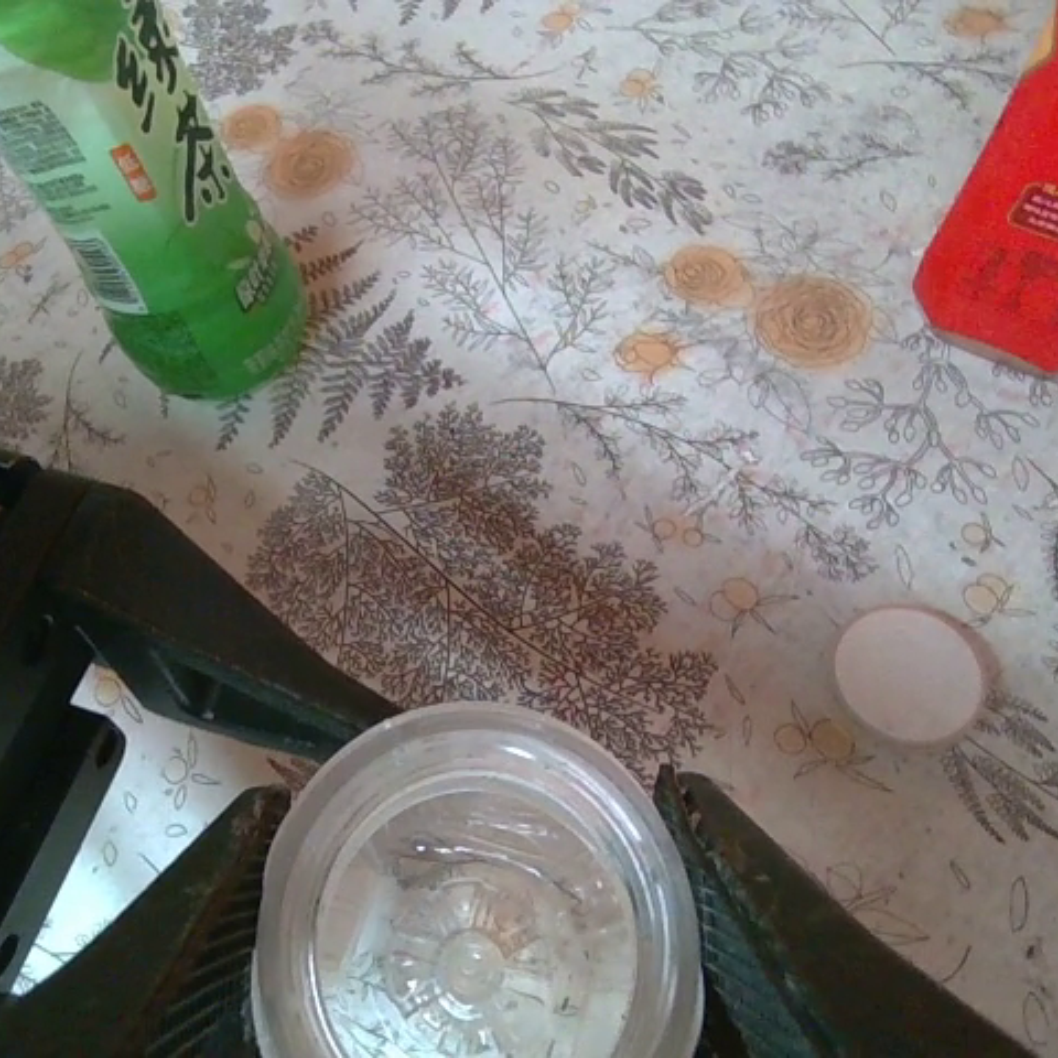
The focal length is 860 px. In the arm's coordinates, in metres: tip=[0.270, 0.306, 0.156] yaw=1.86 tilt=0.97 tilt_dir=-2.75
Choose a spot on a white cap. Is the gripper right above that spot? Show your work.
White cap: pixel (915, 673)
Spot straight below the gripper: (468, 824)
Gap right in the image: about 0.099 m
Gap up in the image: about 0.055 m
Image right, in the arm's axes = (cos(yaw), sin(yaw)) = (cos(1.86), sin(1.86)) = (-0.285, 0.958)
Image up, in the arm's axes = (-sin(yaw), cos(yaw)) = (-0.958, -0.285)
Move = gap right * image right + gap up * image up = 0.099 * (-0.285, 0.958) + 0.055 * (-0.958, -0.285) = (-0.081, 0.079) m
New position = tip + move = (0.270, 0.306) + (-0.081, 0.079) = (0.189, 0.385) m
Distance to move = sqrt((-0.081)^2 + 0.079^2) = 0.113 m
Lined up (within 0.02 m)? 0.113 >= 0.02, so no
